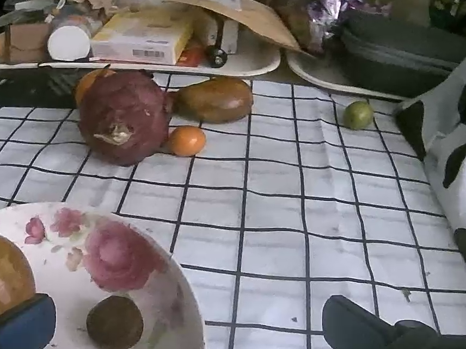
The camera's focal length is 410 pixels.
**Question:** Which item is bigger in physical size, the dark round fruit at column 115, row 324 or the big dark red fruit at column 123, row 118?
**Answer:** The big dark red fruit

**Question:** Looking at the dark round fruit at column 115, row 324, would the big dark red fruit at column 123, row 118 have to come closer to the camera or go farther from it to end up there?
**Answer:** Closer

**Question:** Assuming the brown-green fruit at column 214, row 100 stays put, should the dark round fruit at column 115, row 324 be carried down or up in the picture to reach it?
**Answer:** Up

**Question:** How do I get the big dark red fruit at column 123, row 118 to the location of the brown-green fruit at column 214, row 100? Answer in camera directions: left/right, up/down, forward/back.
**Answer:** Right: 74 mm, up: 31 mm, forward: 68 mm

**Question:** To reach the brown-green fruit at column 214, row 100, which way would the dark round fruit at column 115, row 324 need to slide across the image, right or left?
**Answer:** Right

